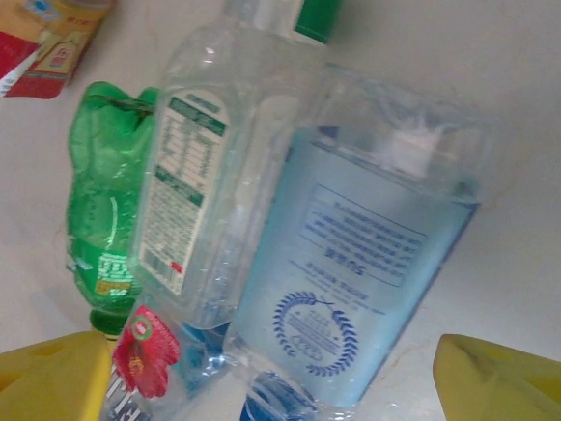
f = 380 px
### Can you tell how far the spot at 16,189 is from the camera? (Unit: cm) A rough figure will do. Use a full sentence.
The camera sees the spot at 16,189 at a depth of 35 centimetres.

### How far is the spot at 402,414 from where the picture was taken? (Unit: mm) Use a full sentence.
Looking through the camera, the spot at 402,414 is about 169 millimetres away.

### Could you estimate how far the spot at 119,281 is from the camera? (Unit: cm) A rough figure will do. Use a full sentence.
Along the camera's viewing axis, the spot at 119,281 is 19 centimetres out.

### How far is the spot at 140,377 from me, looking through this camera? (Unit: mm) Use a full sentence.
The range from the camera to the spot at 140,377 is 189 millimetres.

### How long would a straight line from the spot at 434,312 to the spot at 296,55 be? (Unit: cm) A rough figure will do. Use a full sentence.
A string stretched from the spot at 434,312 to the spot at 296,55 would measure 11 centimetres.

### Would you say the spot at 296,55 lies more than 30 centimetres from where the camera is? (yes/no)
no

